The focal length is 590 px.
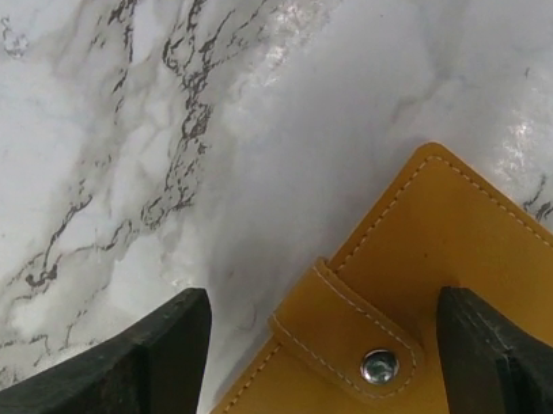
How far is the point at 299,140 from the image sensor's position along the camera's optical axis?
5.98 inches

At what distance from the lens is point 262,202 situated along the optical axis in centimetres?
15.6

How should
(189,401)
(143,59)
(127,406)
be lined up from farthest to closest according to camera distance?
1. (143,59)
2. (189,401)
3. (127,406)

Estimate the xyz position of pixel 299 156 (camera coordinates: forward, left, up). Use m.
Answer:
(0.153, -0.006, 0.013)

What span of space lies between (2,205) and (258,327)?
0.074 meters

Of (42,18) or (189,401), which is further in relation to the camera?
(42,18)

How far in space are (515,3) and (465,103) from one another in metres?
0.027

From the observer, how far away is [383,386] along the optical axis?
0.478ft

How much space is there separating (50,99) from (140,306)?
0.058 m

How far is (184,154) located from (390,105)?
54 millimetres

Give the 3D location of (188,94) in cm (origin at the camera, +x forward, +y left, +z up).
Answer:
(15.3, 2.2, 2.8)

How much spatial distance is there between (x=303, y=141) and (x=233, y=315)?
0.051 metres

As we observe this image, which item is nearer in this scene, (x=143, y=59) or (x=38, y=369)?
(x=143, y=59)

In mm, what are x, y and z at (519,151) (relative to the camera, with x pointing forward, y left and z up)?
(146, -63, 14)

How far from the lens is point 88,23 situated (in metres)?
0.152

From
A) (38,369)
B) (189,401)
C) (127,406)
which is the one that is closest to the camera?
(127,406)

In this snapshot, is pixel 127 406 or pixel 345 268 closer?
pixel 127 406

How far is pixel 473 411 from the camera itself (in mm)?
108

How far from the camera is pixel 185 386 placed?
4.94 inches

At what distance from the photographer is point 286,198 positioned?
0.509 ft

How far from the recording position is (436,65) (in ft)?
0.475

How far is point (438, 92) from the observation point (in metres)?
0.146
